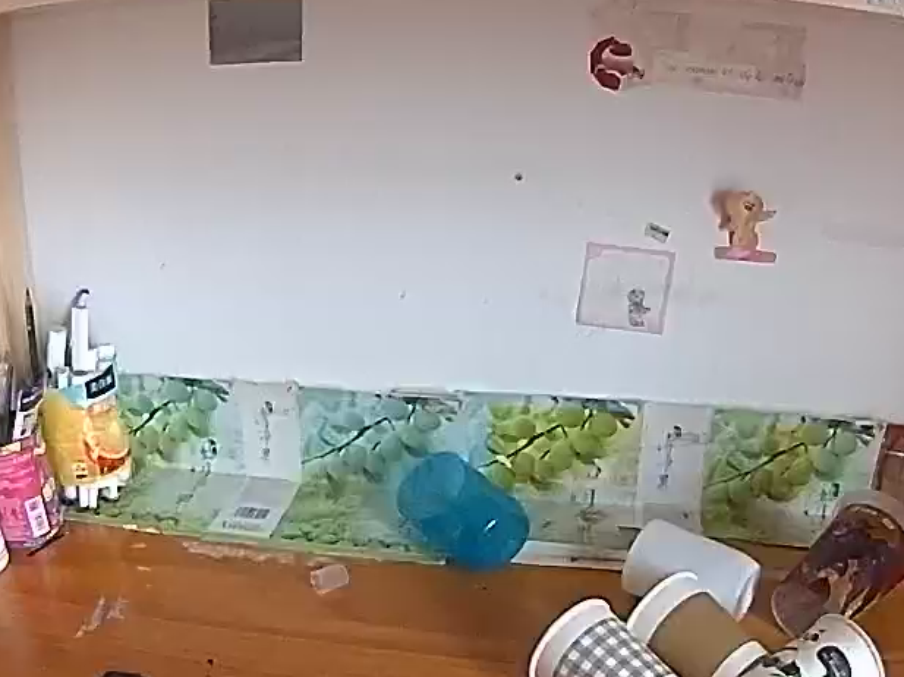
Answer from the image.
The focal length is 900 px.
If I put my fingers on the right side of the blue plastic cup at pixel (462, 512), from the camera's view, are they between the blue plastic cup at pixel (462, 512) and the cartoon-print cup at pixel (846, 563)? yes
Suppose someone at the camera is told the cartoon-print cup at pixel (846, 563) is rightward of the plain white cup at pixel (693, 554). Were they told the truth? yes
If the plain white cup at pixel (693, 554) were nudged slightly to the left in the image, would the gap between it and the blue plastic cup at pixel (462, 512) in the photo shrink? yes
